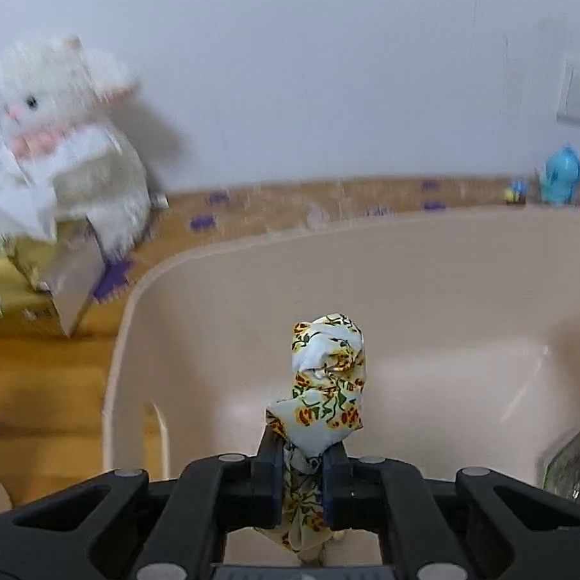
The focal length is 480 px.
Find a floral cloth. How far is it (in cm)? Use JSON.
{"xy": [318, 417], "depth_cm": 13.3}
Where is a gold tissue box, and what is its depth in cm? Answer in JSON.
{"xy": [1, 284], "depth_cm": 34.1}
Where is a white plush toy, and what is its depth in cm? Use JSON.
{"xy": [54, 88], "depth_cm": 34.3}
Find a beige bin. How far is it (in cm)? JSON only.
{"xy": [488, 316], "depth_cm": 30.9}
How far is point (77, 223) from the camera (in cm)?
37.9
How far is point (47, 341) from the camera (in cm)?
36.0
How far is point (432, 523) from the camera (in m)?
0.08
